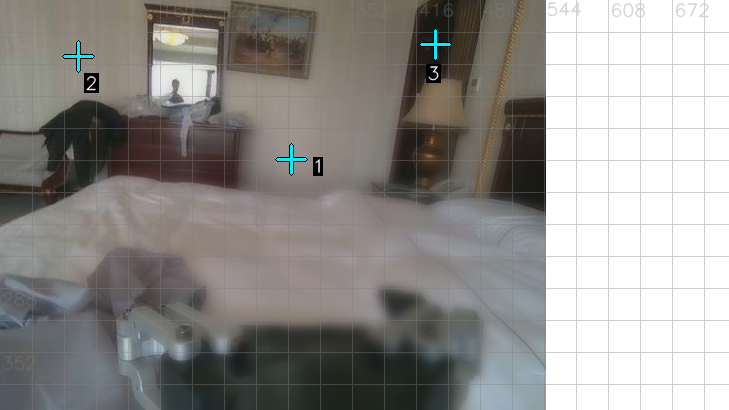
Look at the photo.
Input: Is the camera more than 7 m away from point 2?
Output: No.
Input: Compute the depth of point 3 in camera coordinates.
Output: 3.47 m.
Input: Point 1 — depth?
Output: 3.83 m.
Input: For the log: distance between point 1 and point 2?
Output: 2.29 m.
